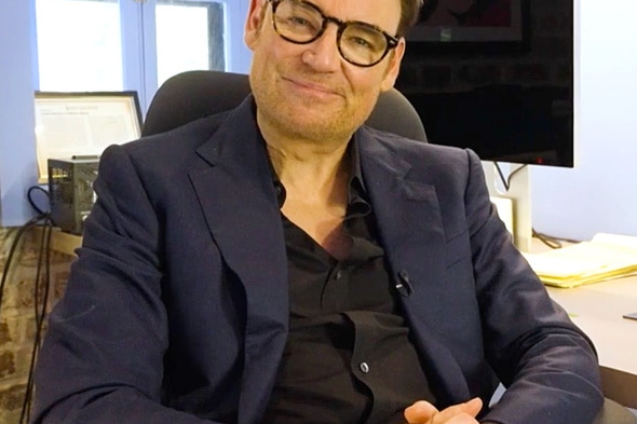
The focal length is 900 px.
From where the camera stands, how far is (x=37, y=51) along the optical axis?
8.39 feet

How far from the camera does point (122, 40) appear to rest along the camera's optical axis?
8.94 ft

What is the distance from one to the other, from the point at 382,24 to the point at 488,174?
0.82 meters

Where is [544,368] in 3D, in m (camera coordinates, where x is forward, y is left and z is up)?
(1.28, -0.32, -0.22)

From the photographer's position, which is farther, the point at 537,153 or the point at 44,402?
the point at 537,153

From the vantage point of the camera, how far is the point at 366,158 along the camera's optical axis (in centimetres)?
144

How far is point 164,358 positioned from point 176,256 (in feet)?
0.50

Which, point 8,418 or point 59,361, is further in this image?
point 8,418

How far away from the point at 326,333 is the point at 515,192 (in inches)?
35.0

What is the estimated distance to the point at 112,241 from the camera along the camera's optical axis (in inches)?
48.0

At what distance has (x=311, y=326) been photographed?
51.1 inches

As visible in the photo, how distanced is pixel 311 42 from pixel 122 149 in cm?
32

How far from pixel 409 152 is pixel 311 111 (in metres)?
0.24

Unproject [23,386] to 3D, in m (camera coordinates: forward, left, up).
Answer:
(2.41, 0.78, -0.46)

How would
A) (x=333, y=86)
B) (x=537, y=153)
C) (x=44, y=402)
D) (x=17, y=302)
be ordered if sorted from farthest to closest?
(x=17, y=302), (x=537, y=153), (x=333, y=86), (x=44, y=402)

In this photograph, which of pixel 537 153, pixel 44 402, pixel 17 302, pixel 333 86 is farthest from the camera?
pixel 17 302

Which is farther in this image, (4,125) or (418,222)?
(4,125)

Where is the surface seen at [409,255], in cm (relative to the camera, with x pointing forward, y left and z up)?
(137, -14, -7)

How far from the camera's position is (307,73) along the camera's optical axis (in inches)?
51.9

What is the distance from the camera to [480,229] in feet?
4.80

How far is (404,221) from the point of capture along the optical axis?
54.7 inches

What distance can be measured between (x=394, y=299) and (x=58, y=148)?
1373 mm

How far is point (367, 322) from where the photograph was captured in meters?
1.31
